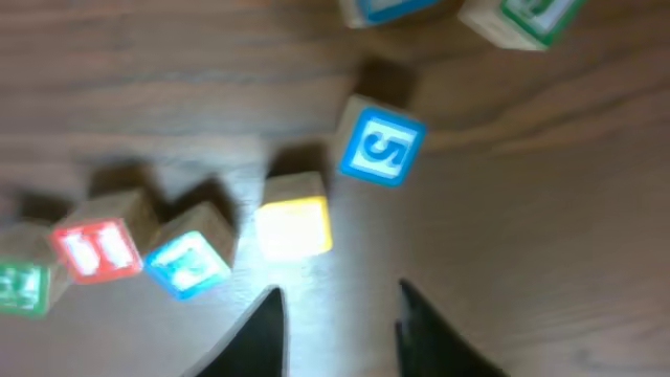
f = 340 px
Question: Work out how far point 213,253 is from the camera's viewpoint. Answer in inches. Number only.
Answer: 6.3

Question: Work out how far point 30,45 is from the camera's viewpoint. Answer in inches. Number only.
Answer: 5.5

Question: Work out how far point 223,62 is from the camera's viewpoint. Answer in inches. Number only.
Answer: 6.0

